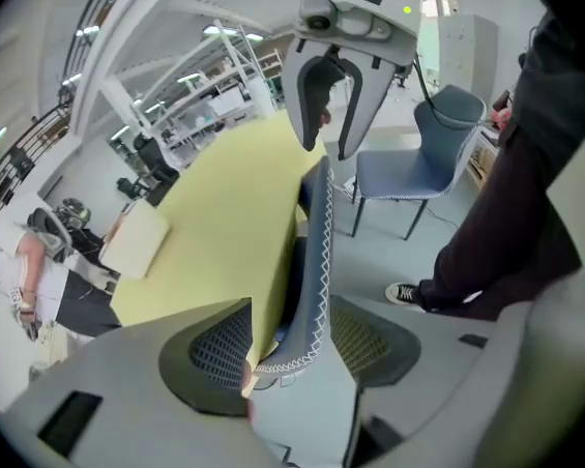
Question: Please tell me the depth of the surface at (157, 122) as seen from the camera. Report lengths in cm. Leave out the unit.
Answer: 161.9

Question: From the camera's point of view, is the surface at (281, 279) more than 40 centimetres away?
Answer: No

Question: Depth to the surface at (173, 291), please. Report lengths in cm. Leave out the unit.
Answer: 30.2

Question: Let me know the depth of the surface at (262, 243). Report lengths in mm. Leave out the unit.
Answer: 293

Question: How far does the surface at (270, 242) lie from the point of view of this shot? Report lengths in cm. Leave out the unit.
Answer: 28.8

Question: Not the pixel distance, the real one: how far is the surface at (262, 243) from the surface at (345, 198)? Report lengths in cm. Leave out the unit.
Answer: 115.1

